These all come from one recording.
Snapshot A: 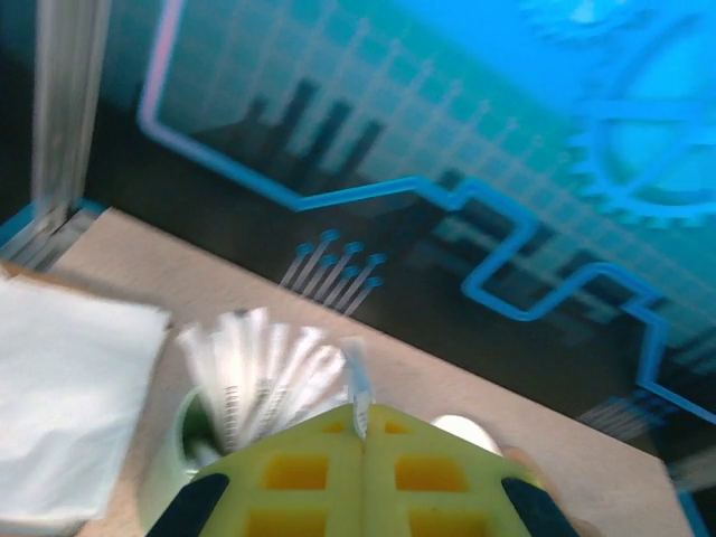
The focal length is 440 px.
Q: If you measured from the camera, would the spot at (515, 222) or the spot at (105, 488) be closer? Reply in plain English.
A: Looks like the spot at (105, 488).
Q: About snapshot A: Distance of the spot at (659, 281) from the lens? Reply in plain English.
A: 59.4 cm from the camera.
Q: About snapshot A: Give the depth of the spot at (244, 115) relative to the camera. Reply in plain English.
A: Maybe 49.7 cm.
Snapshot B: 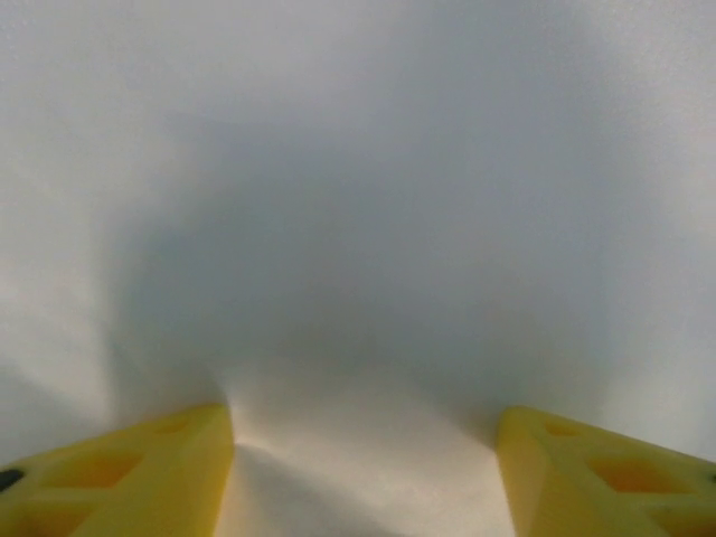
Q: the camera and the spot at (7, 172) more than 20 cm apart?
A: nope
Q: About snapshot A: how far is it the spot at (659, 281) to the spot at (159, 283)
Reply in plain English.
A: I'd say 67.2 cm.
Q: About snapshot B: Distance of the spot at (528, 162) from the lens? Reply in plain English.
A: It's about 8.4 cm away.
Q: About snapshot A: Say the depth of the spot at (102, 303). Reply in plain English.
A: The depth is 43.9 cm.
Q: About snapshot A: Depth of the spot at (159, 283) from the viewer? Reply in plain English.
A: Estimated at 55.8 cm.
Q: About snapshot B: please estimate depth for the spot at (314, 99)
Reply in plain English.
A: The spot at (314, 99) sits about 8.1 cm away.
